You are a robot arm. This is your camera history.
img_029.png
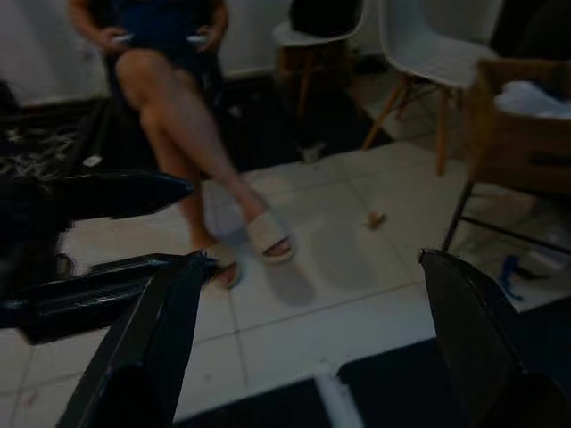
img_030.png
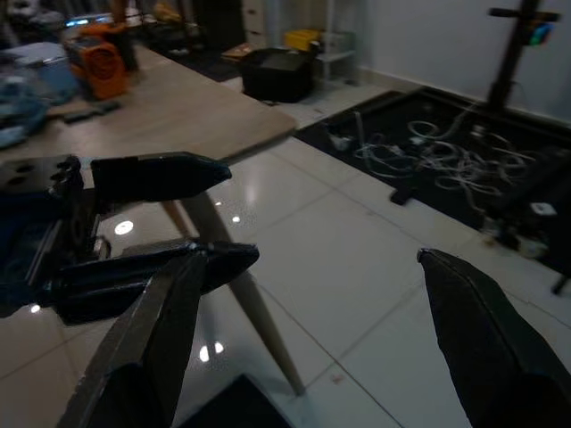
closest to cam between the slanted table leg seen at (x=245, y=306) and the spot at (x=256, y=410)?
the slanted table leg seen at (x=245, y=306)

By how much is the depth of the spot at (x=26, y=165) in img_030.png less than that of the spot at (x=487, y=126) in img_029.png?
64.2 cm

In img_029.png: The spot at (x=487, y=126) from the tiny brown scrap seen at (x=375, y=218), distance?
53.8 cm

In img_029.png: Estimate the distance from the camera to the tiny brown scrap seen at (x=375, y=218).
126.9 cm

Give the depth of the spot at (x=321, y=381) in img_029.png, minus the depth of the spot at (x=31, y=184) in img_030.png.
71.9 cm

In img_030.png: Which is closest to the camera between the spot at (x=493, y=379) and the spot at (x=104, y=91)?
the spot at (x=493, y=379)

